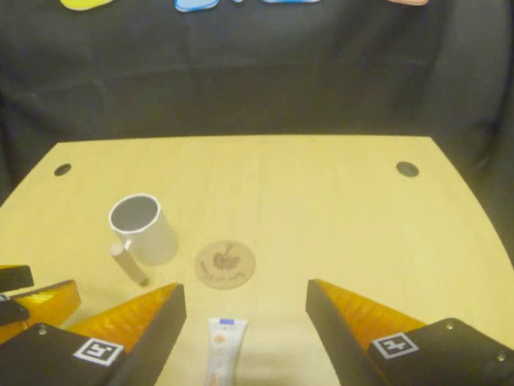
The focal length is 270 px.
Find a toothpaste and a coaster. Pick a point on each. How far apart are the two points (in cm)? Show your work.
Toothpaste: pixel (221, 364), depth: about 23.1 cm
Coaster: pixel (225, 264), depth: about 35.4 cm
Gap across the image: about 10.6 cm
Depth gap = 35.4 - 23.1 = 12.3 cm
Distance = sqrt(gap across the image^2 + depth gap^2) = sqrt(10.6^2 + 12.3^2) = 16.2 cm
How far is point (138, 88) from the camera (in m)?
0.720
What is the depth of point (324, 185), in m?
0.497
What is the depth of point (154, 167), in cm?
57.5
